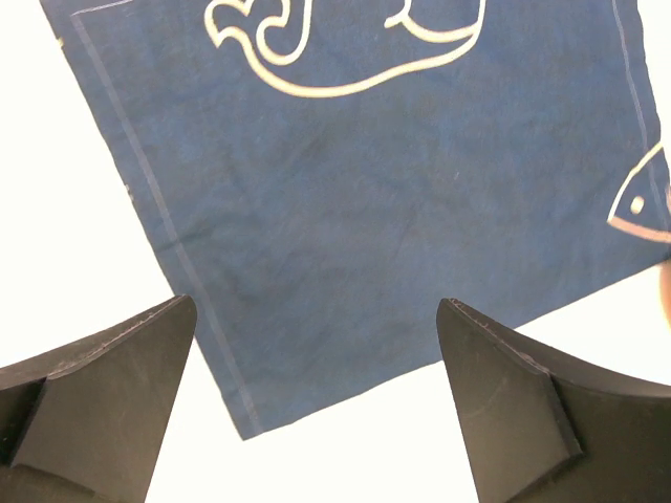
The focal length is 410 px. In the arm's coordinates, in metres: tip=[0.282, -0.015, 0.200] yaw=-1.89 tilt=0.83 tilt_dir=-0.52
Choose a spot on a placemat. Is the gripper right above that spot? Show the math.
Placemat: at (366, 210)
Going straight down, the gripper lands at: (277, 262)
Error right in the image ≈ 0.073 m
Error up in the image ≈ 0.042 m
Image right, in the arm's axes = (cos(yaw), sin(yaw)) = (cos(-1.89), sin(-1.89)) = (-0.314, -0.949)
Image up, in the arm's axes = (-sin(yaw), cos(yaw)) = (0.949, -0.314)
Move = error right × image right + error up × image up = 0.073 × (-0.314, -0.949) + 0.042 × (0.949, -0.314) = (0.017, -0.082) m
Target = tip + move = (0.282, -0.015) + (0.017, -0.082) = (0.299, -0.097) m
Distance to move = √(0.017² + (-0.082)²) = 0.084 m
Lined up (within 0.02 m)? 0.084 ≥ 0.02, so no
